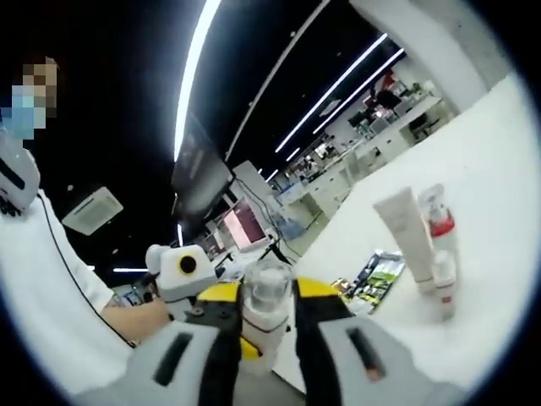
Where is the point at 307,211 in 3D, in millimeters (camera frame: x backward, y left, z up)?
(-4041, -887, -205)

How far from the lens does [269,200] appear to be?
4.334 meters

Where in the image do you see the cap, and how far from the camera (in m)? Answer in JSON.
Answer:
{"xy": [265, 287], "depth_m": 0.093}

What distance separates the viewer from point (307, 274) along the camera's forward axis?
568 millimetres

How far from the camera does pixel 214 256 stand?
5.382 feet

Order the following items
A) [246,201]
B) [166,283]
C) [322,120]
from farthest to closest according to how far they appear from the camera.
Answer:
1. [322,120]
2. [246,201]
3. [166,283]

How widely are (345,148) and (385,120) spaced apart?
1915 mm

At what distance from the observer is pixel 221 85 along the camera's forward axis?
2.176 meters

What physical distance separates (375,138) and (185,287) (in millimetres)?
3312

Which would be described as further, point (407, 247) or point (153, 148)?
point (153, 148)

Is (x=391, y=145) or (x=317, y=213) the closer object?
(x=391, y=145)

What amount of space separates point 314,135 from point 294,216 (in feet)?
9.713

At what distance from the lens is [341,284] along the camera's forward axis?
0.384 m

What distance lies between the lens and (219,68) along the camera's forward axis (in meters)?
1.851

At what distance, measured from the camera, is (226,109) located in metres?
2.758

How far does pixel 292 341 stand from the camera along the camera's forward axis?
0.985 ft

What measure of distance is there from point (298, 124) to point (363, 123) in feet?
6.284

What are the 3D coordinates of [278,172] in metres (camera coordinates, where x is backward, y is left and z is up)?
(-5.435, -0.297, 0.929)
